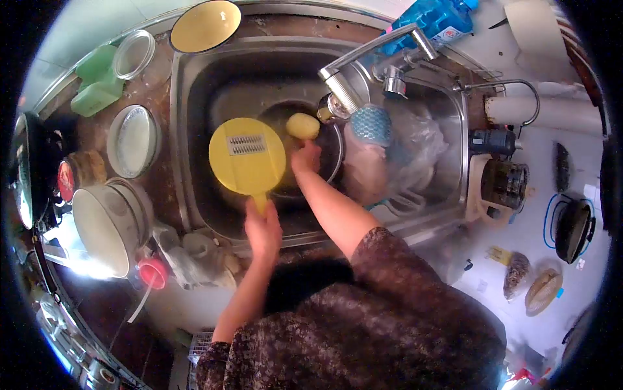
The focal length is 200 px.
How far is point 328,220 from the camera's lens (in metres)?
0.349

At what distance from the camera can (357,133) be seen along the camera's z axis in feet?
1.372

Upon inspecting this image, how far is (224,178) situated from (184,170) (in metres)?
0.082

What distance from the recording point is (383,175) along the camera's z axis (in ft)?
1.391

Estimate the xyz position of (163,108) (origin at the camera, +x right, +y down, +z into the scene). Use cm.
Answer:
(-27.7, -14.3, 27.7)

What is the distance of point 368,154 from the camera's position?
0.404 meters

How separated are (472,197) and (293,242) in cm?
58.3

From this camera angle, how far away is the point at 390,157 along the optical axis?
49.8 cm

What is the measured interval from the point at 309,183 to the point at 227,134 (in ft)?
0.617

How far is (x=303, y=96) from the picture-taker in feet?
1.510

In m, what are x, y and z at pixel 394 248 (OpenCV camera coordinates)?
(0.105, 0.081, 0.231)

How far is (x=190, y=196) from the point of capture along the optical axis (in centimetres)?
32.2

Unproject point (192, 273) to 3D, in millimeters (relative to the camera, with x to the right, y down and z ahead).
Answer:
(-220, 161, 294)

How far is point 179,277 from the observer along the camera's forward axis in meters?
0.294

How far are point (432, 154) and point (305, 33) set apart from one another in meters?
0.434

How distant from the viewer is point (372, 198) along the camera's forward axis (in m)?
0.433
